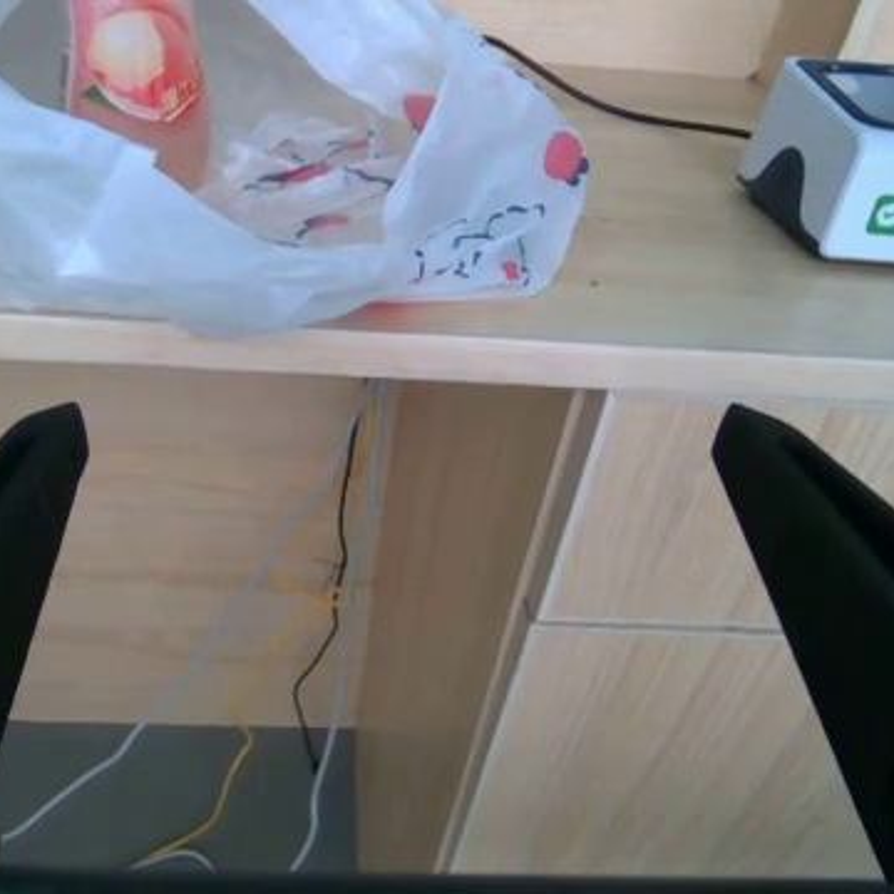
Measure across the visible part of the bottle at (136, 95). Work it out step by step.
Actual size ~ 6.1 cm
Opposite edges: (68, 95), (207, 95)
Size in the image = 207 - 68 = 139 px
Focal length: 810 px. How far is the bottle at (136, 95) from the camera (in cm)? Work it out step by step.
Distance = focal length * actual size / size in the image = 810 * 6.1 / 139 = 35.5 cm
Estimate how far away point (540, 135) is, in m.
0.354
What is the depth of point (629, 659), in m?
0.423
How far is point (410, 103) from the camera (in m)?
0.443
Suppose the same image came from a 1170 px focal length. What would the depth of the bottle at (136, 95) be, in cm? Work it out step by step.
Distance = focal length * actual size / size in the image = 1170 * 6.1 / 139 = 51.3 cm
